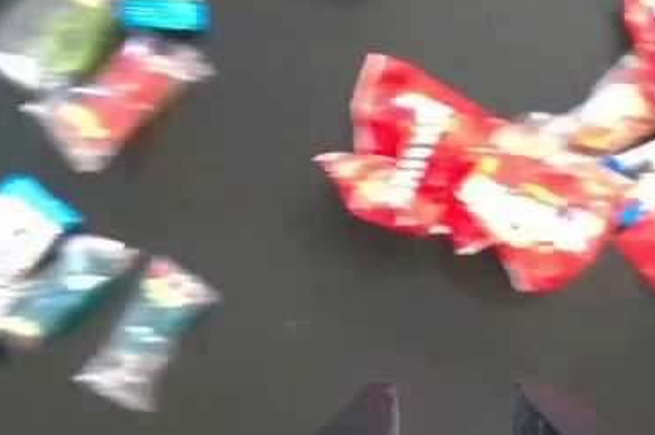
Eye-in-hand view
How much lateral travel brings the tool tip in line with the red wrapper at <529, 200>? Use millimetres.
That's 46 mm to the right.
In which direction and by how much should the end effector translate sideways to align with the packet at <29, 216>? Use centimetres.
About 19.4 cm to the left.
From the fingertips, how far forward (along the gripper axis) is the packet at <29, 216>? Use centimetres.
Looks like 17.8 cm.
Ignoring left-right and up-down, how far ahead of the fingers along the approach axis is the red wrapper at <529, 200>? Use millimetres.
Approximately 173 mm.
